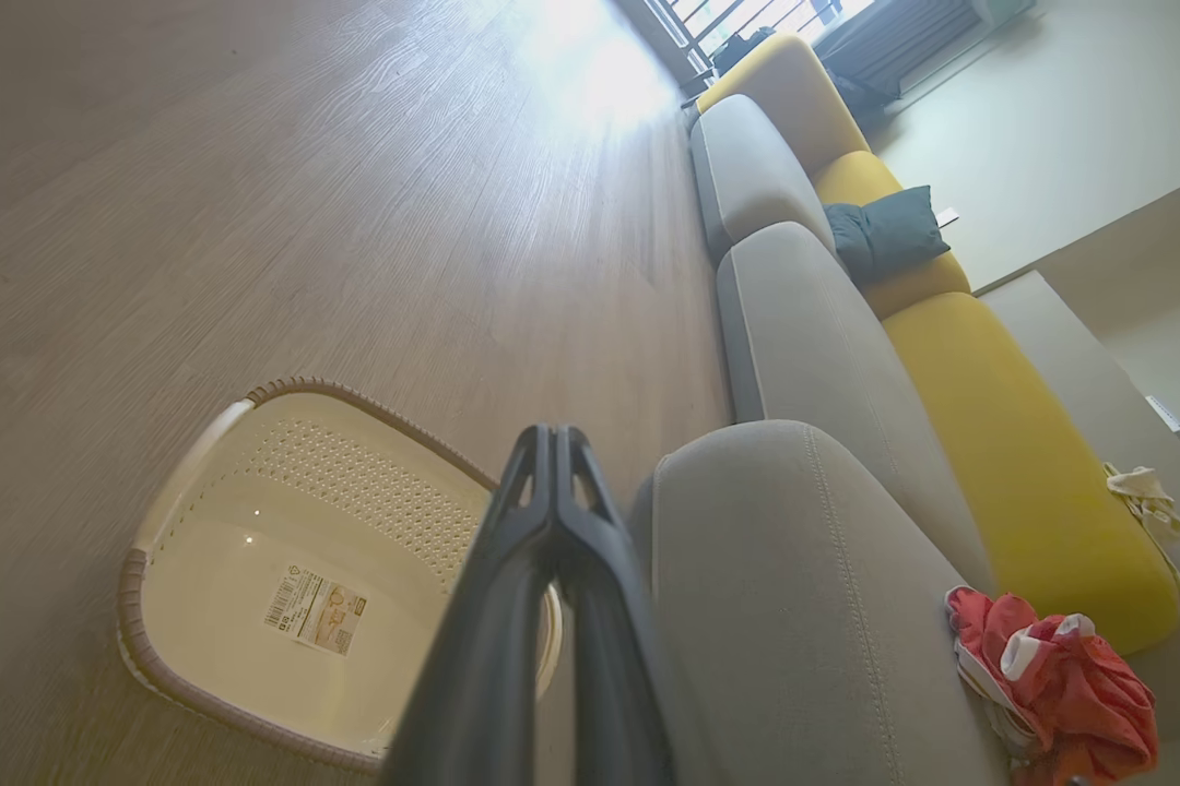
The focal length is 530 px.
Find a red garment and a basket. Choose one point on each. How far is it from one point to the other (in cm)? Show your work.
Red garment: pixel (1073, 700), depth ≈ 47.2 cm
Basket: pixel (295, 558), depth ≈ 46.6 cm
Gap across the image ≈ 73.5 cm
Depth gap = 47.2 − 46.6 = 0.6 cm
Distance = √(gap across the image² + depth gap²) = √(73.5² + 0.6²) = 73.5 cm
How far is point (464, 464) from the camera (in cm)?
46.8
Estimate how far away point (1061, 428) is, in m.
1.296
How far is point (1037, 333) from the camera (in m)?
1.665
